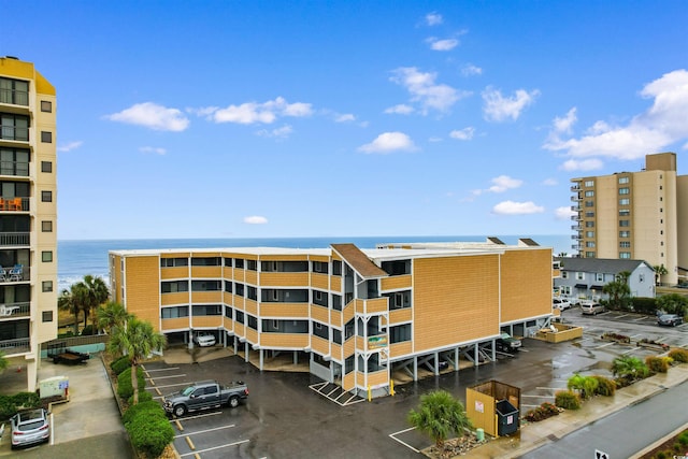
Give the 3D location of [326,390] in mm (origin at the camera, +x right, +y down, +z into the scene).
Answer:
(-1274, 11584, 29953)

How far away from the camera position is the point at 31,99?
30469mm

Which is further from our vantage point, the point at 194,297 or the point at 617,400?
the point at 194,297

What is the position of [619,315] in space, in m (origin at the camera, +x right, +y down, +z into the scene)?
(39.49, 12.32, 59.72)

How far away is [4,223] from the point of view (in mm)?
30688

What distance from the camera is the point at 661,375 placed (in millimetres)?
32875

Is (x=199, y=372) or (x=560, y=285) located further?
(x=560, y=285)

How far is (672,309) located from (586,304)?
10060 millimetres

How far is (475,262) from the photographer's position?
35.2 m

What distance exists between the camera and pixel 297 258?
1358 inches

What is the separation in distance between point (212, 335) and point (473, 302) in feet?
86.5

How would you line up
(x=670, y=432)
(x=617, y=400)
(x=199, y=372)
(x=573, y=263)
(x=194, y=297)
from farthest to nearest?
(x=573, y=263)
(x=194, y=297)
(x=199, y=372)
(x=617, y=400)
(x=670, y=432)

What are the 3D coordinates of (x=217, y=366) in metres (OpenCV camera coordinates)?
(-10.98, 11.87, 36.25)

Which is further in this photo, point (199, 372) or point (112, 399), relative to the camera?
point (199, 372)

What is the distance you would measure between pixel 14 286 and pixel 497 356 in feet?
131

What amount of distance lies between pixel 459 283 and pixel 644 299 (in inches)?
1712

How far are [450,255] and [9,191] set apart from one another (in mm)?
33858

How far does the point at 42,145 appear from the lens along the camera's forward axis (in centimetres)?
3219

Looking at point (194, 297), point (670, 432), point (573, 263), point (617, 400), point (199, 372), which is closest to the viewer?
point (670, 432)

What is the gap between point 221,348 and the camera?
4169 centimetres

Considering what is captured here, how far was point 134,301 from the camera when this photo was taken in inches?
1564

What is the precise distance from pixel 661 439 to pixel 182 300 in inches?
1519

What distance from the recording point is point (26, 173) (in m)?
30.9
